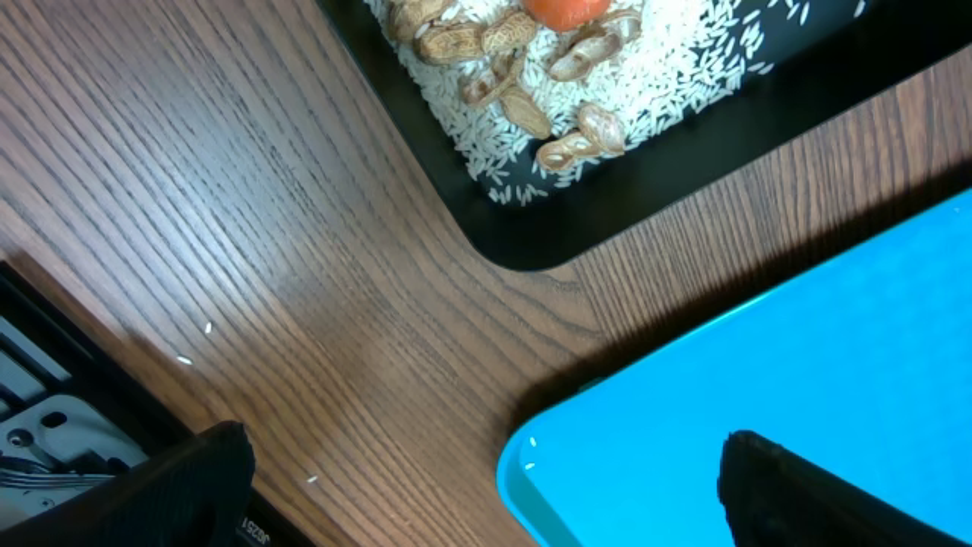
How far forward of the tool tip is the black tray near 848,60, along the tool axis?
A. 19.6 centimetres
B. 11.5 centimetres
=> B
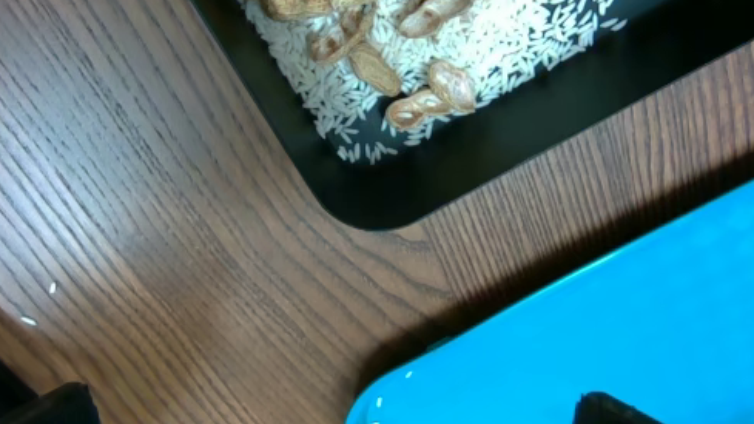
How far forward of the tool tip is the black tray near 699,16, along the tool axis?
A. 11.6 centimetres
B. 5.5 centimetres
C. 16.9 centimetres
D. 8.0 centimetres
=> A
